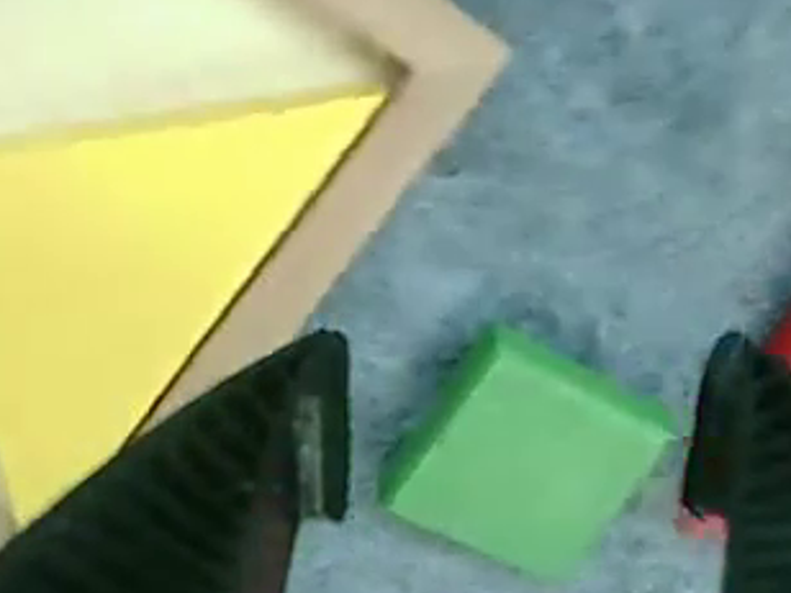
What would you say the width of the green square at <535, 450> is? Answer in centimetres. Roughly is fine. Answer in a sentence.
The real-world width of the green square at <535, 450> is close to 4 centimetres.
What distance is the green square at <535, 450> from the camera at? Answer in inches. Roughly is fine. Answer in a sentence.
Along the camera's viewing axis, the green square at <535, 450> is 7 inches out.
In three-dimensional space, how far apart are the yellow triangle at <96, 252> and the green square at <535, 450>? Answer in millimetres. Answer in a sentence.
distance from the yellow triangle at <96, 252> to the green square at <535, 450> is roughly 75 millimetres
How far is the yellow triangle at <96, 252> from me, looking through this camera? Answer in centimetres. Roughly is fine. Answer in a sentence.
The camera sees the yellow triangle at <96, 252> at a depth of 17 centimetres.
